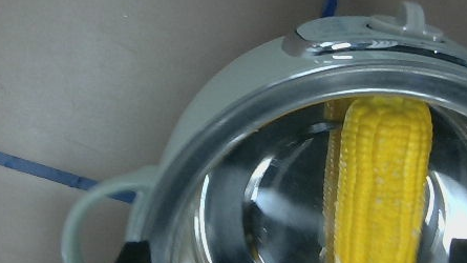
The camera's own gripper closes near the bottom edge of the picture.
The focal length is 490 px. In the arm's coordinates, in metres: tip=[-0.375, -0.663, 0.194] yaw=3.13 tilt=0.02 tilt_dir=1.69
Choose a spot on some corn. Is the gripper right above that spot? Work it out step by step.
Corn: at (386, 133)
Spot straight below the gripper: (278, 134)
Offset right in the image ≈ 0.054 m
Offset up in the image ≈ 0.015 m
Image right, in the arm's axes = (cos(yaw), sin(yaw)) = (cos(3.13), sin(3.13)) = (-1.000, 0.012)
Image up, in the arm's axes = (-sin(yaw), cos(yaw)) = (-0.012, -1.000)
Move = offset right * image right + offset up * image up = 0.054 * (-1.000, 0.012) + 0.015 * (-0.012, -1.000) = (-0.054, -0.014) m
New position = tip + move = (-0.375, -0.663) + (-0.054, -0.014) = (-0.429, -0.677) m
Length of the move = sqrt((-0.054)^2 + (-0.014)^2) = 0.056 m
Lined up (within 0.02 m)? 0.056 >= 0.02, so no
